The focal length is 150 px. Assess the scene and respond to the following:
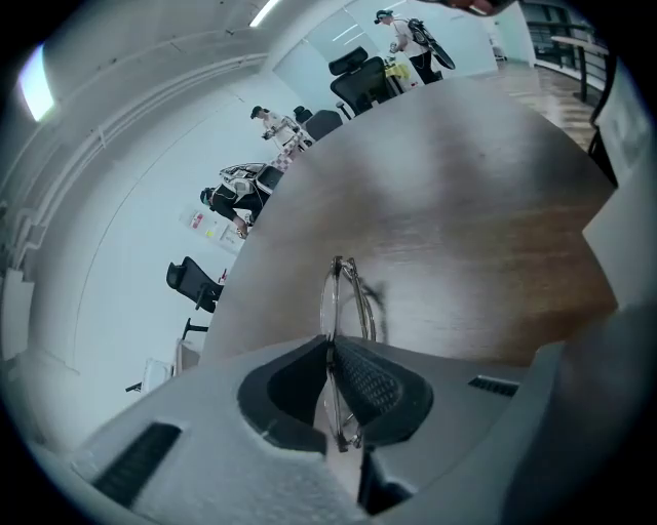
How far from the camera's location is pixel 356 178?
0.245 metres

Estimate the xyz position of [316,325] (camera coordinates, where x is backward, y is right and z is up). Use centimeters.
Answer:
(-16.1, -1.1, -7.3)

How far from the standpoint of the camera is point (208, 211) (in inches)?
65.01

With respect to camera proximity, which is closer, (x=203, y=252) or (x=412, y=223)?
(x=412, y=223)

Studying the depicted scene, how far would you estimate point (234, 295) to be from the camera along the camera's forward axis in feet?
1.166

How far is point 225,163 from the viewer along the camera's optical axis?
1845 millimetres

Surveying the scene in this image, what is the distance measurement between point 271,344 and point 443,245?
23.1cm

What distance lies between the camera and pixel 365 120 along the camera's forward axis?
1.261ft

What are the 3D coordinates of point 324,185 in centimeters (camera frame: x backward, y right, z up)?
(-31.0, -0.4, 15.5)

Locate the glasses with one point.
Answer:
(330, 305)

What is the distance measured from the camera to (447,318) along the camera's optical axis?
9.0 cm

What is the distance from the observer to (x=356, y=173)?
0.827 feet

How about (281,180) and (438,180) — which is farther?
(281,180)

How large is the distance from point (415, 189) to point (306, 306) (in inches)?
7.51

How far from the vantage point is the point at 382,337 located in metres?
0.114

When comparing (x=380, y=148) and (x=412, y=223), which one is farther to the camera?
(x=380, y=148)

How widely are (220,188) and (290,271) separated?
141.8cm

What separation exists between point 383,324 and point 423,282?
0.047 metres
